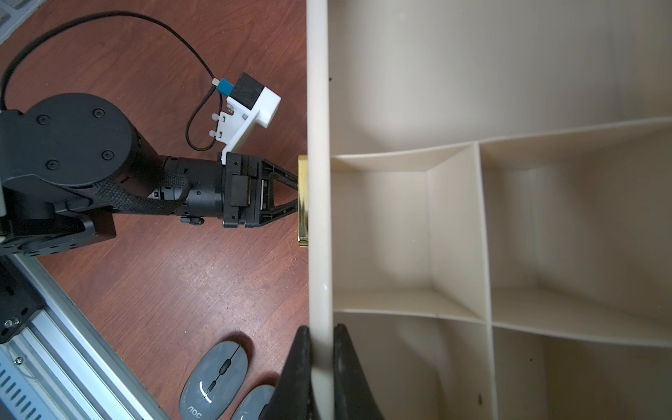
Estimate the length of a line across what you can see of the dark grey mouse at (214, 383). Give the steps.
Physical size ≈ 6.1 cm
Endpoints: (193, 370), (234, 396)
Apparent size = √((234 - 193)² + (396 - 370)²) = 49 px
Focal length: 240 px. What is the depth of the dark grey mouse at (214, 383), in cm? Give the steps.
Distance = focal length × physical size / apparent size = 240 × 6.1 / 49 = 29.9 cm
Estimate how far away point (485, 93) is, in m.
0.126
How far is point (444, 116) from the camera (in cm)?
12.8
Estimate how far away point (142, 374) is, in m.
0.324
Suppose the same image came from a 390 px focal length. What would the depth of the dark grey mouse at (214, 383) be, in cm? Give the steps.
Distance = focal length × physical size / apparent size = 390 × 6.1 / 49 = 48.6 cm
